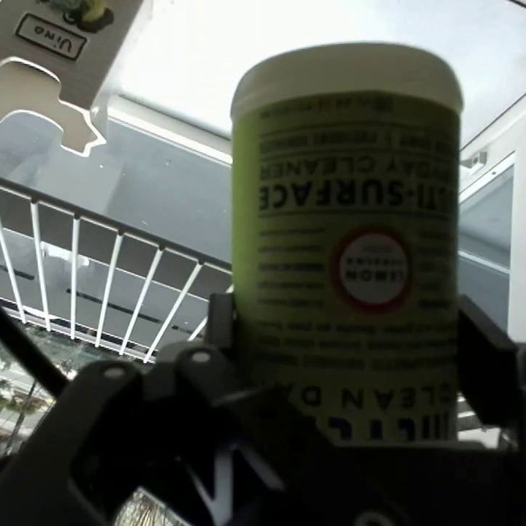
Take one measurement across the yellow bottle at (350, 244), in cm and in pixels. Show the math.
Physical size: about 5.9 cm
Edges: (231, 244), (457, 244)
Apparent size = 457 - 231 = 226 px
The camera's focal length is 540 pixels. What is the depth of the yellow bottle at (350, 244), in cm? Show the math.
Distance = focal length * physical size / apparent size = 540 * 5.9 / 226 = 14.1 cm
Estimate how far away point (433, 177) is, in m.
0.134
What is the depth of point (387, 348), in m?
0.126
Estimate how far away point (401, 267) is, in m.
0.128
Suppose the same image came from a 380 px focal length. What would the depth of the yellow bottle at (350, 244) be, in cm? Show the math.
Distance = focal length * physical size / apparent size = 380 * 5.9 / 226 = 9.9 cm
